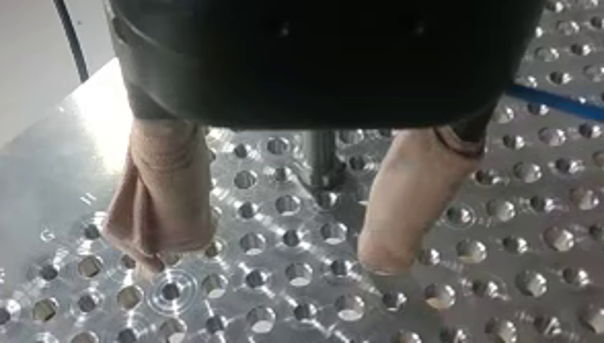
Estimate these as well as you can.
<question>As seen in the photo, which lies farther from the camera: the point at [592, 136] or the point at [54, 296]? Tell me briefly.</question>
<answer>The more distant is the point at [592, 136].</answer>
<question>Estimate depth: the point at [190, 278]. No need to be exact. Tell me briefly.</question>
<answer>Approximately 21 cm.</answer>
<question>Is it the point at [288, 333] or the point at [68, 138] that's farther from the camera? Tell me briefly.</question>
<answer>The point at [68, 138] lies farther out.</answer>
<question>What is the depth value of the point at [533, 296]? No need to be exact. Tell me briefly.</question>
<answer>Maybe 20 cm.</answer>
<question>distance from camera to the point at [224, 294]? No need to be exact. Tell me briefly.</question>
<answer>Estimated at 20 cm.</answer>
